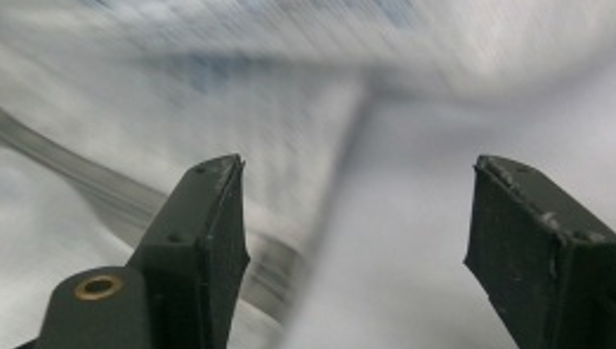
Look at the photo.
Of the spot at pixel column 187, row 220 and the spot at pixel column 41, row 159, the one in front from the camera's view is the spot at pixel column 187, row 220.
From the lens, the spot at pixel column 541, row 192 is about 3.4 inches away.
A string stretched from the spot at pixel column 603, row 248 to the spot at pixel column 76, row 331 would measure 2.8 inches.
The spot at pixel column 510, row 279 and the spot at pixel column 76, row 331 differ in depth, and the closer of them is the spot at pixel column 76, row 331.
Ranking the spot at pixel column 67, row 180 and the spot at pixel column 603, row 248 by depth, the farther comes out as the spot at pixel column 67, row 180.
